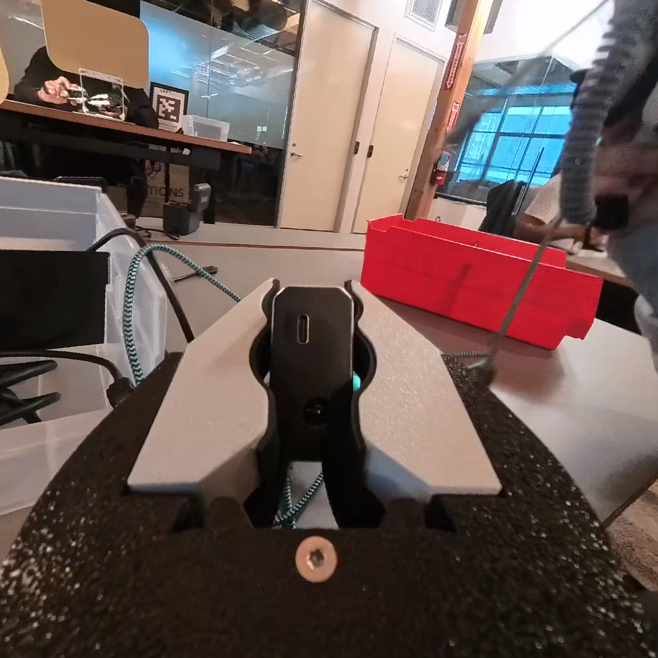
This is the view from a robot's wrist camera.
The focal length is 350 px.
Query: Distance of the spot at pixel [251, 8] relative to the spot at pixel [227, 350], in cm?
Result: 452.4
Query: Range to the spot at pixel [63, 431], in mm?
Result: 132
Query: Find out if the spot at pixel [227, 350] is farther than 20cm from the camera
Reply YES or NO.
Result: NO
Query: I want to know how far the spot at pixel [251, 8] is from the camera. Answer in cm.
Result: 326.5
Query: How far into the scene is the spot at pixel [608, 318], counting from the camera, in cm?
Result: 177.7
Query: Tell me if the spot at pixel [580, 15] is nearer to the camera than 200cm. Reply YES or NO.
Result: NO
